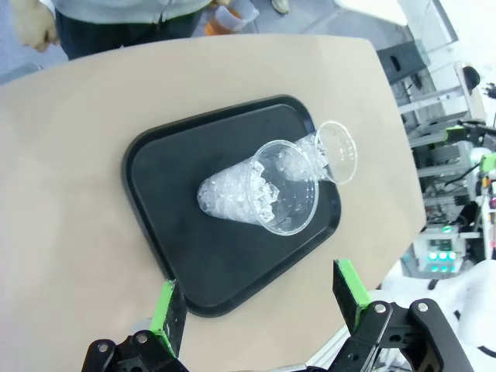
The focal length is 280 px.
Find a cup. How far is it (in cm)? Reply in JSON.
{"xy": [253, 191], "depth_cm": 24.8}
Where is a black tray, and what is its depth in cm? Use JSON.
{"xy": [221, 261], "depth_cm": 38.8}
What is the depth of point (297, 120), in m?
0.49
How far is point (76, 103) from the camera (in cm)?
30.0
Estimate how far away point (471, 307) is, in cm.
49.1
